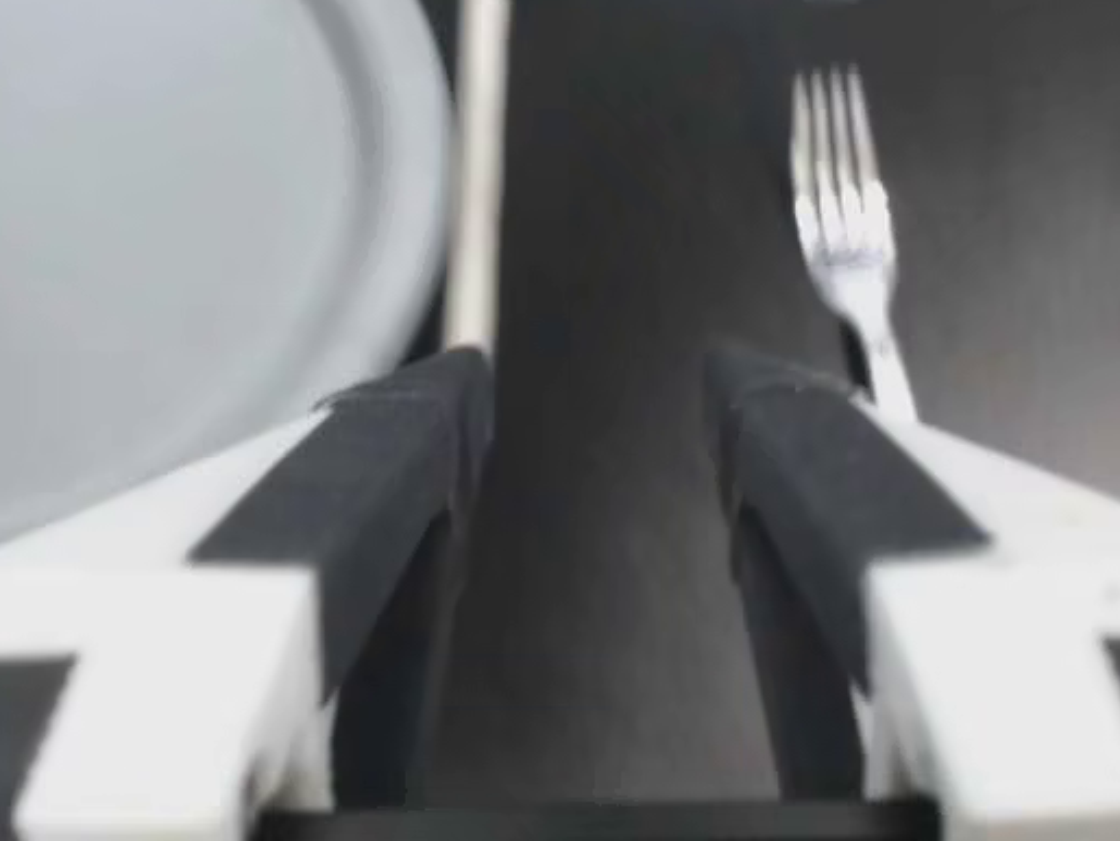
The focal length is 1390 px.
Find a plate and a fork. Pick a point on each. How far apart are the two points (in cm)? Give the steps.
Plate: at (160, 88), depth ≈ 39.3 cm
Fork: at (837, 188), depth ≈ 40.3 cm
Gap in the image plane ≈ 19.5 cm
Depth gap = 40.3 − 39.3 = 1.0 cm
Straight-line distance = √(gap in the image plane² + depth gap²) = √(19.5² + 1.0²) = 19.5 cm
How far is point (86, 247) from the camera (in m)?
0.383
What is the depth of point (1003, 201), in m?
0.404
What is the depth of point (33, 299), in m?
0.380
